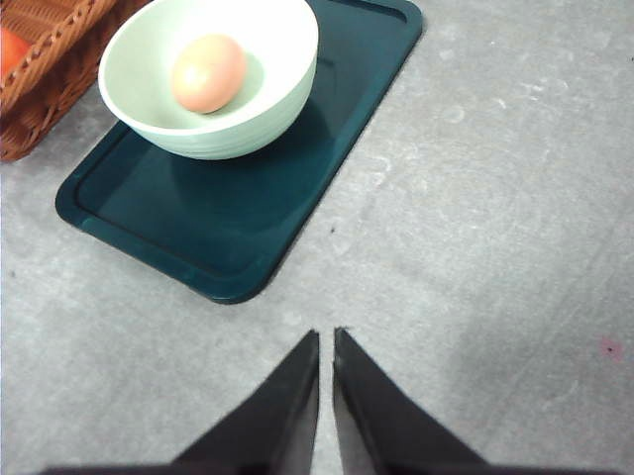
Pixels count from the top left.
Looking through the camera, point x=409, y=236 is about 26.6 cm away.
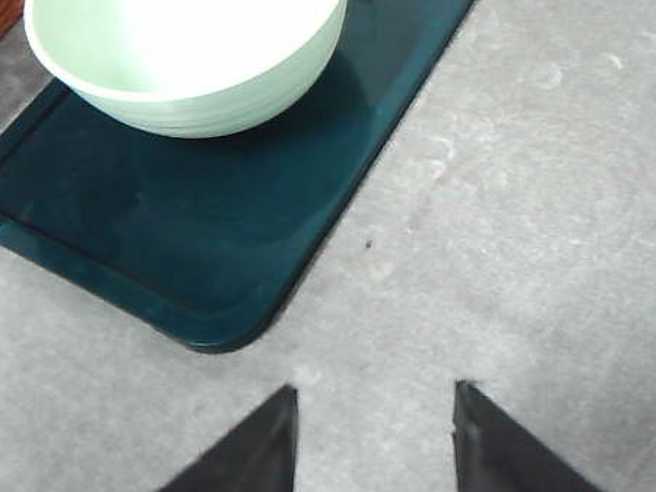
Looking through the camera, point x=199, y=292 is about 27.1 cm away.
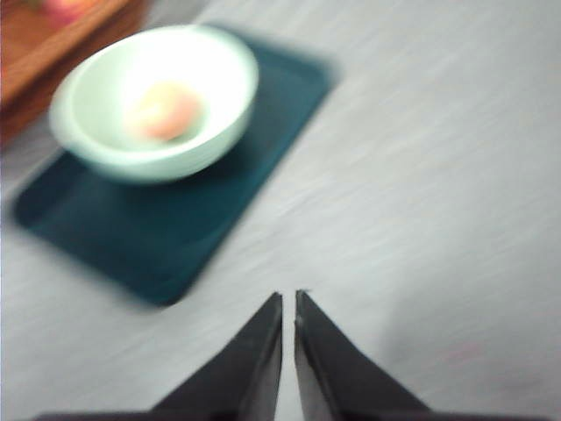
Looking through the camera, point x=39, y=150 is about 33.6 cm away.
